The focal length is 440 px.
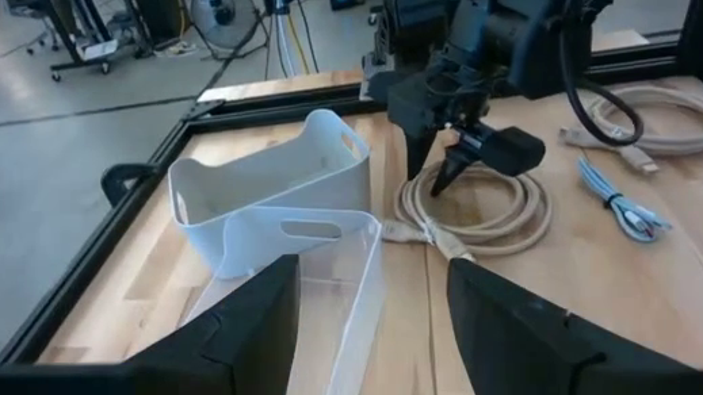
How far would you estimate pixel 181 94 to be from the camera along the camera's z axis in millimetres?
3069

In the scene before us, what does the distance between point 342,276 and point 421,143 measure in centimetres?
15.6

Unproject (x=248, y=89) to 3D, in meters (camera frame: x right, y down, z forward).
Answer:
(-0.194, -0.204, 0.815)

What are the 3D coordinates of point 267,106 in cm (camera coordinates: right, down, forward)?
(-14.3, -15.5, 73.9)

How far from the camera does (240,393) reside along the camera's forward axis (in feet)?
0.20

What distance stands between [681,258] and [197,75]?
11.337 ft

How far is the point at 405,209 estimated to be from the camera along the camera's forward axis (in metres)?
0.47

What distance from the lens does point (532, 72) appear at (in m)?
0.32

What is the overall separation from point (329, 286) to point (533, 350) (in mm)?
346

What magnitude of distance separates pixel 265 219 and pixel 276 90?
1.486 ft

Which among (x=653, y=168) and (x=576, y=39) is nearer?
(x=576, y=39)

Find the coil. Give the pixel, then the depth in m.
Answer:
[479,209], 0.463 m

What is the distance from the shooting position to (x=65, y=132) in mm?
2913

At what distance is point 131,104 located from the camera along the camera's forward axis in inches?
121.65

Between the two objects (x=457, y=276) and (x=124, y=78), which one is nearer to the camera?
(x=457, y=276)

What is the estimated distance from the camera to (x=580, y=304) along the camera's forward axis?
35.1 centimetres

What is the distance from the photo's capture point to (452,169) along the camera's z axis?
0.44 meters
